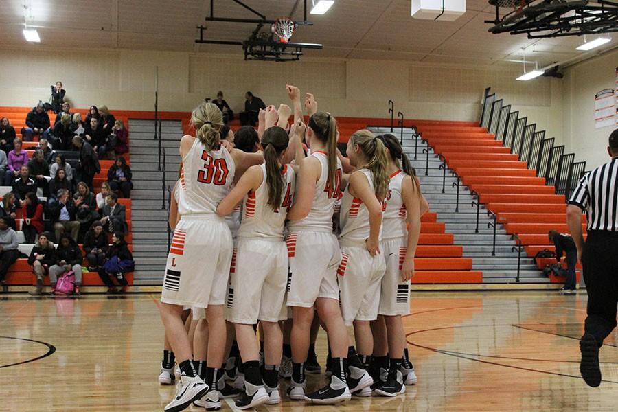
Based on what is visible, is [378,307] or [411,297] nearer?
[378,307]

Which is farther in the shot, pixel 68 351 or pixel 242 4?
pixel 242 4

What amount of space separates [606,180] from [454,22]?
45.7ft

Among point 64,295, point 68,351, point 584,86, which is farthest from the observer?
point 584,86

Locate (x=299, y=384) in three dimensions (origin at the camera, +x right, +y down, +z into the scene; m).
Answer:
(-0.07, 1.22, 4.68)

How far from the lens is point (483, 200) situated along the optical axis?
1870 cm

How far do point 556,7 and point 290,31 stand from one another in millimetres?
6271

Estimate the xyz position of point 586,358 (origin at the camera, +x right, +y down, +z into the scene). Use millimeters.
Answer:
(1794, 989, 4438)

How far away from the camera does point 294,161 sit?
507 centimetres

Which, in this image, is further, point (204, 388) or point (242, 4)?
point (242, 4)

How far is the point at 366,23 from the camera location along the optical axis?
18.3 metres

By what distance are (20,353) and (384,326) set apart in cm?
358

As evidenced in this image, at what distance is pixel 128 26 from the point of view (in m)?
18.4

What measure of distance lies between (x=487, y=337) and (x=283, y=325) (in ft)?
10.5

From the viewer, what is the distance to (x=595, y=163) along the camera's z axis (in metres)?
21.4

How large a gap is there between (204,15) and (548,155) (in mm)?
11145

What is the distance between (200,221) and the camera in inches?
174

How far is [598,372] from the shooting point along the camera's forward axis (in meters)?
4.40

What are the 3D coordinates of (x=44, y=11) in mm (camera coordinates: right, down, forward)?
(-6585, -4843, 17047)

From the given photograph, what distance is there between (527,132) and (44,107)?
14.7 m

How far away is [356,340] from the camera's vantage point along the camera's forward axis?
16.5 ft

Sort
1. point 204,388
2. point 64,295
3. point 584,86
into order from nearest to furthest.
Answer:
point 204,388
point 64,295
point 584,86

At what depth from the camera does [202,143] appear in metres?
4.45
